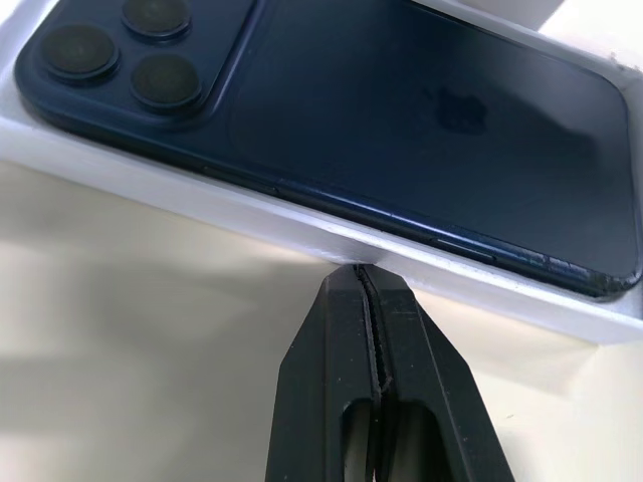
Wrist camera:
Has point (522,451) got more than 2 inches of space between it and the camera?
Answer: yes
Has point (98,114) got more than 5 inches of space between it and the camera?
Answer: no
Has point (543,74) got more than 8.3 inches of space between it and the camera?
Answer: no
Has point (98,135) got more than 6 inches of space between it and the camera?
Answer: no
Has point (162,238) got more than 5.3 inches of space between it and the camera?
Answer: no
